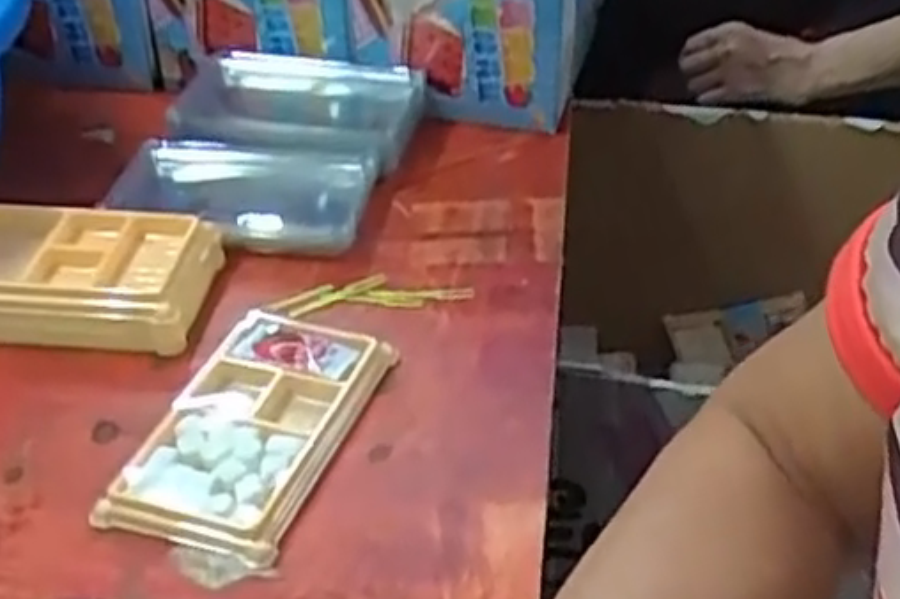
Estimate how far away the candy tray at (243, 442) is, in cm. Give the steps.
Opposite edges: (93, 527), (393, 348)
Actual size: about 15.4 cm
Apparent size = sqrt((393 - 93)^2 + (527 - 348)^2) = 349 px
Focal length: about 1140 px
Depth = focal length * actual size / apparent size = 1140 * 15.4 / 349 = 50.3 cm
